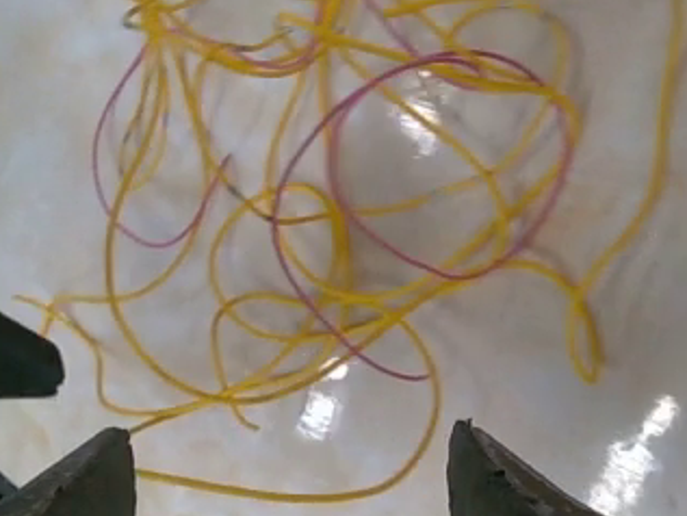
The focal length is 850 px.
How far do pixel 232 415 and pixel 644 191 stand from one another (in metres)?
0.141

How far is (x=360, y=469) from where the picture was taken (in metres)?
0.245

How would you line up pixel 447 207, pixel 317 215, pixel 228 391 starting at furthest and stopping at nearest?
pixel 228 391, pixel 317 215, pixel 447 207

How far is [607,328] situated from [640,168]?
0.039 m

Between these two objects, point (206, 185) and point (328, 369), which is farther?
point (206, 185)

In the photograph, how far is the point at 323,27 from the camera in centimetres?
24.7

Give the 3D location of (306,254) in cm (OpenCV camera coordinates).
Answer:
(-1.1, -0.1, 25.2)

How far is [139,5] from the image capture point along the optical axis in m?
0.282

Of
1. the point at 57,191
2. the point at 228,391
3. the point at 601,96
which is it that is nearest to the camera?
the point at 601,96

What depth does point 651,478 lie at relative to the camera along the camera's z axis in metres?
0.203

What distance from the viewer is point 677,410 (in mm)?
200

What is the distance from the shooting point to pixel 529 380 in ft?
0.715

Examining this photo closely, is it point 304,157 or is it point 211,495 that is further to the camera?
point 211,495

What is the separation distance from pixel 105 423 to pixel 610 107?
200 millimetres

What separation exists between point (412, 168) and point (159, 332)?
0.107 meters

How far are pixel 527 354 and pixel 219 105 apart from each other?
122 millimetres

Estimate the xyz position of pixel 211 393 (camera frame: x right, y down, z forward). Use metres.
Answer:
(-0.043, 0.044, 0.273)

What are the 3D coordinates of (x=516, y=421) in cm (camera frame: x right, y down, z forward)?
(4.5, 4.3, 22.0)

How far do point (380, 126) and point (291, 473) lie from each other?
0.108 metres

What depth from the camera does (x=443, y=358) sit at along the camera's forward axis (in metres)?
0.231

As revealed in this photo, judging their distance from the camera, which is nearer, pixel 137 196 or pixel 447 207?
pixel 447 207

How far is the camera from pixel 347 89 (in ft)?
0.798

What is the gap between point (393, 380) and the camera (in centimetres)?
23.9
